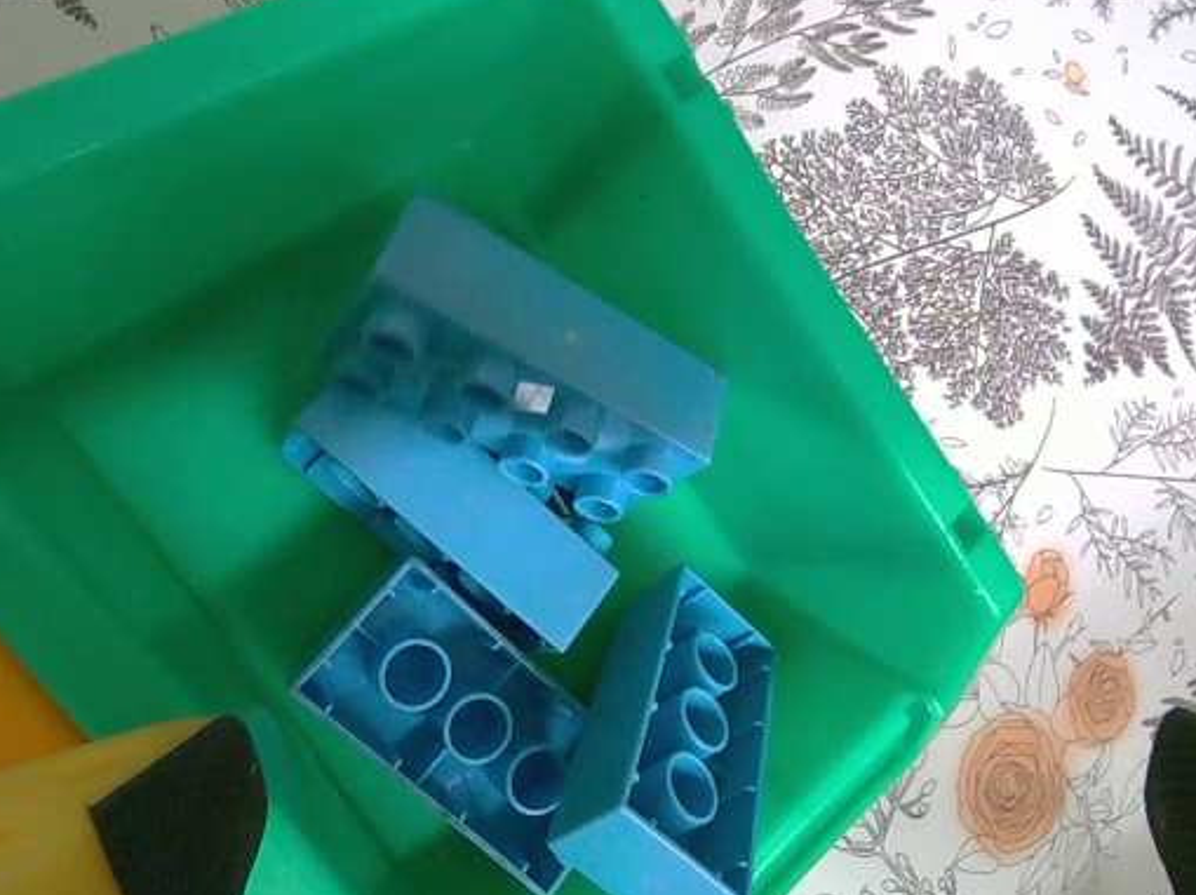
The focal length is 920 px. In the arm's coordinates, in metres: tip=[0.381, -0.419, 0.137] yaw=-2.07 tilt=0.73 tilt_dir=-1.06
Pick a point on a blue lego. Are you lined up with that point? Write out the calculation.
Blue lego: pixel (659, 809)
Where the gripper would land if lowered straight down: (493, 665)
Gap right in the picture ~ 0.022 m
Gap up in the picture ~ -0.023 m
Picture right, in the arm's axes = (cos(yaw), sin(yaw)) = (cos(-2.07), sin(-2.07)) = (-0.479, -0.878)
Picture up, in the arm's axes = (-sin(yaw), cos(yaw)) = (0.878, -0.479)
Move = gap right * picture right + gap up * picture up = 0.022 * (-0.479, -0.878) + (-0.023) * (0.878, -0.479) = (-0.031, -0.008) m
New position = tip + move = (0.381, -0.419) + (-0.031, -0.008) = (0.350, -0.427) m
Length of the move = sqrt((-0.031)**2 + (-0.008)**2) = 0.032 m
Lined up (within 0.02 m)? 0.032 >= 0.02, so no
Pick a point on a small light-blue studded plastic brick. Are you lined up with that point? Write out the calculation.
Small light-blue studded plastic brick: pixel (471, 337)
Where the gripper would land if lowered straight down: (493, 665)
Gap right in the picture ~ -0.013 m
Gap up in the picture ~ 0.055 m
Picture right, in the arm's axes = (cos(yaw), sin(yaw)) = (cos(-2.07), sin(-2.07)) = (-0.479, -0.878)
Picture up, in the arm's axes = (-sin(yaw), cos(yaw)) = (0.878, -0.479)
Move = gap right * picture right + gap up * picture up = -0.013 * (-0.479, -0.878) + 0.055 * (0.878, -0.479) = (0.055, -0.015) m
New position = tip + move = (0.381, -0.419) + (0.055, -0.015) = (0.436, -0.434) m
Length of the move = sqrt(0.055**2 + (-0.015)**2) = 0.057 m
Lined up (within 0.02 m)? 0.057 >= 0.02, so no
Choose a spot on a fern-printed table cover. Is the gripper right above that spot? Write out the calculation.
Fern-printed table cover: pixel (1086, 113)
Where the gripper would land if lowered straight down: (493, 665)
Gap right in the picture ~ 0.192 m
Gap up in the picture ~ 0.158 m
Picture right, in the arm's axes = (cos(yaw), sin(yaw)) = (cos(-2.07), sin(-2.07)) = (-0.479, -0.878)
Picture up, in the arm's axes = (-sin(yaw), cos(yaw)) = (0.878, -0.479)
Move = gap right * picture right + gap up * picture up = 0.192 * (-0.479, -0.878) + 0.158 * (0.878, -0.479) = (0.047, -0.244) m
New position = tip + move = (0.381, -0.419) + (0.047, -0.244) = (0.428, -0.663) m
Length of the move = sqrt(0.047**2 + (-0.244)**2) = 0.248 m
Lined up (within 0.02 m)? 0.248 >= 0.02, so no
